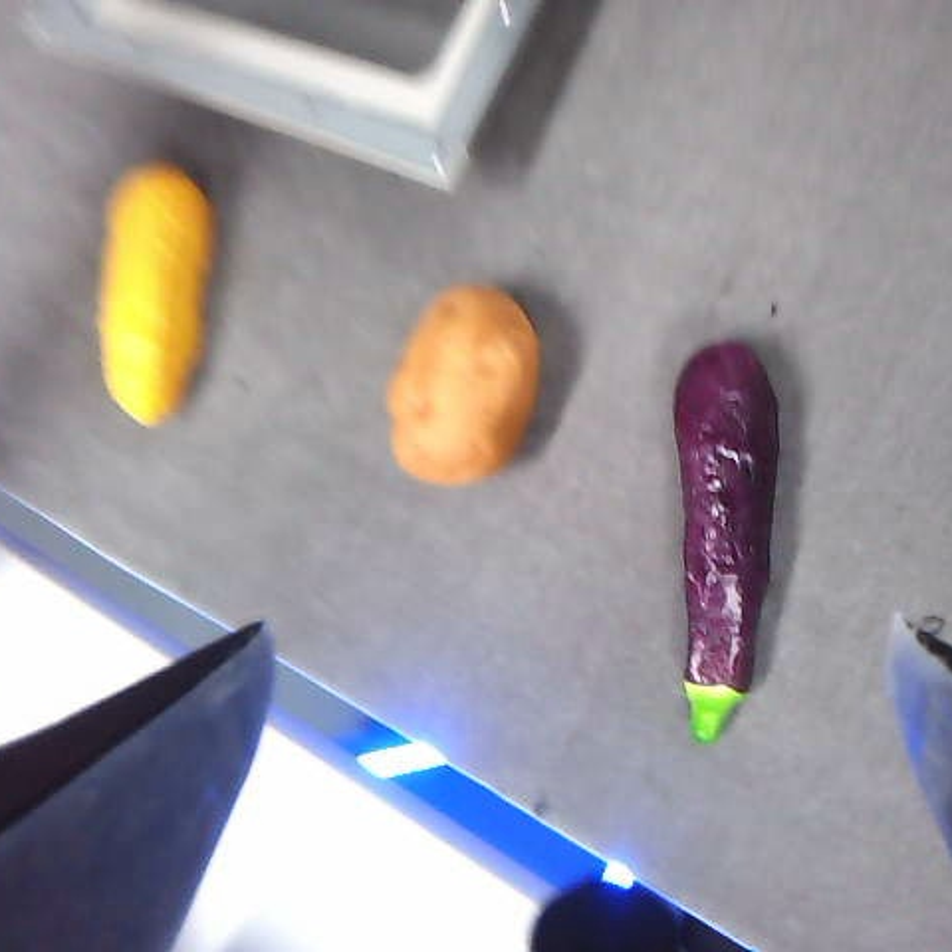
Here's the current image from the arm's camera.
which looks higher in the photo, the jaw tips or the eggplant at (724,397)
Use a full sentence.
The eggplant at (724,397) is higher in the photo.
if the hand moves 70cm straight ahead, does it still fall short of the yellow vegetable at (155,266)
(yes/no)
no
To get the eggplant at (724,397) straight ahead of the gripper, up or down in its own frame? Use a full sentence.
To aim directly at the eggplant at (724,397), the end effector must shift, in its own frame, down.
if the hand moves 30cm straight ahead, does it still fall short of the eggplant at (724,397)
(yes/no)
no
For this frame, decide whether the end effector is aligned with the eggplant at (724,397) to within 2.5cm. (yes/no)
no
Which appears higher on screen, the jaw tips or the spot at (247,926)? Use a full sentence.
In the camera image, the jaw tips appear higher than the spot at (247,926).
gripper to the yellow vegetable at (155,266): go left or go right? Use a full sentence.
Relative to the end effector, the yellow vegetable at (155,266) falls on the left.
